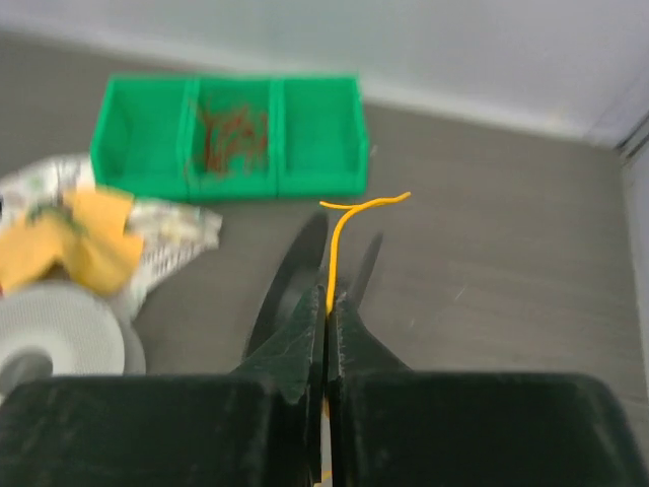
<question>Camera-to-pixel (200, 327) range? Tell me briefly.</question>
<answer>Pixel (200, 327) lies at roughly 54.8 cm from the camera.</answer>
<question>Determine whether pixel (278, 52) is located at a distance greater than 100 cm from the camera.</question>
<answer>No.</answer>
<question>Camera distance of pixel (52, 276)? Tell me briefly.</question>
<answer>The distance from the camera to pixel (52, 276) is 54.0 cm.</answer>
<question>Between pixel (63, 159) and pixel (560, 323), which is nearer the lens? Tell me briefly.</question>
<answer>Between pixel (560, 323) and pixel (63, 159), the lens is nearest to pixel (560, 323).</answer>
